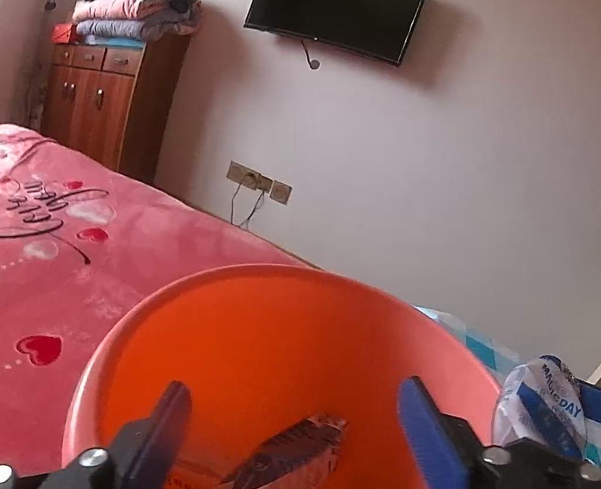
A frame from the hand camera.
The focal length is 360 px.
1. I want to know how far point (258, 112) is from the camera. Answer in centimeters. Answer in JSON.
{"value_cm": 162.5}
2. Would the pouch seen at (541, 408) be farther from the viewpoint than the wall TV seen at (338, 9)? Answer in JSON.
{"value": false}
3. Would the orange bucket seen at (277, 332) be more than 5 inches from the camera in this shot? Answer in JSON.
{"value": true}
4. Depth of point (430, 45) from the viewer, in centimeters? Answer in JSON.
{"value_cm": 124.9}
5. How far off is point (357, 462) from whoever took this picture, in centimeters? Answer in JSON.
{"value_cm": 23.1}
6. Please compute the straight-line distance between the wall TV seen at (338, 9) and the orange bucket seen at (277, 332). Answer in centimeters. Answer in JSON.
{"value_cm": 148.1}
